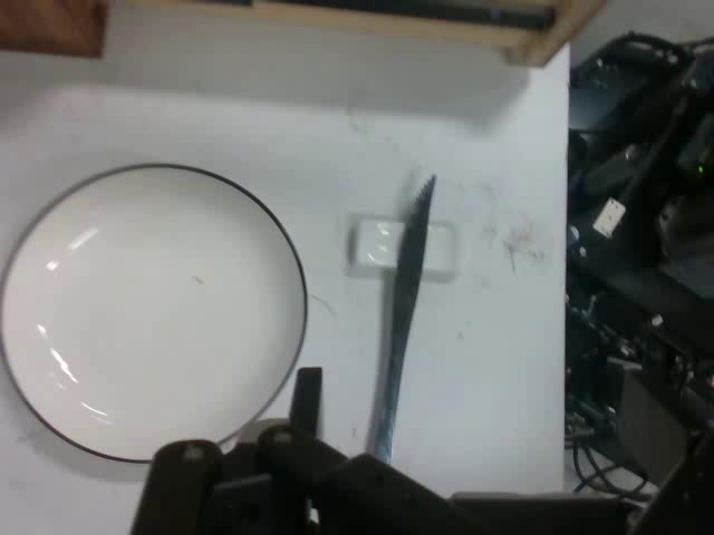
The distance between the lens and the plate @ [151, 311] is 42.7 centimetres.
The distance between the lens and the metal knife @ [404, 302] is 43.8 centimetres.
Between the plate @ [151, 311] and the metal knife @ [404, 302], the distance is 16.1 centimetres.
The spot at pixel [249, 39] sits 46.7 centimetres from the camera.
